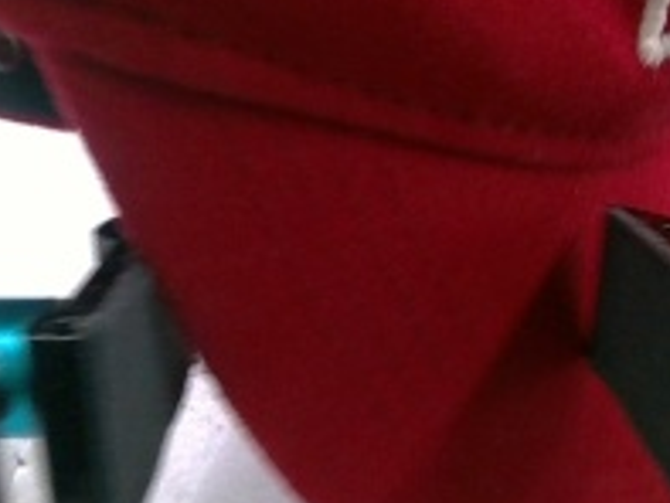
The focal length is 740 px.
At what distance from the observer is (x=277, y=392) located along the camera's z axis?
0.319 feet

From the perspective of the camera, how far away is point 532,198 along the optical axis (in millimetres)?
117

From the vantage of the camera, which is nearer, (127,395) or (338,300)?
(127,395)

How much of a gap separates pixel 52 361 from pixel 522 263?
6.1cm

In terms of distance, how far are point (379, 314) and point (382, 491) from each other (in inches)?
1.28

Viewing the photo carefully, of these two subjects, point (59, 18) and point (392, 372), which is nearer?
point (59, 18)

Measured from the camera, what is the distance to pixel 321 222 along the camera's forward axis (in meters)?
0.110

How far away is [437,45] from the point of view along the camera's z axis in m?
0.102

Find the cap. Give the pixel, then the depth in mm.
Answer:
(365,69), 102 mm

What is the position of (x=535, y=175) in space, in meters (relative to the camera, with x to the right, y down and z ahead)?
(0.033, -0.013, 0.120)

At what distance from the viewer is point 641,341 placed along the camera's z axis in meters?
0.093

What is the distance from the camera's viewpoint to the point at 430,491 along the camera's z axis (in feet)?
0.409

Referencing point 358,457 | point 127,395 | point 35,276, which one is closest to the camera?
point 127,395

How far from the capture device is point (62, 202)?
25.5cm

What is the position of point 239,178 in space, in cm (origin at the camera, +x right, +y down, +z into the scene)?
(-1.2, -1.0, 9.6)

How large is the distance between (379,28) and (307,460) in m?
0.070

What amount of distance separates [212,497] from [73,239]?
10.0cm

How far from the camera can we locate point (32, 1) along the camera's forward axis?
93 mm
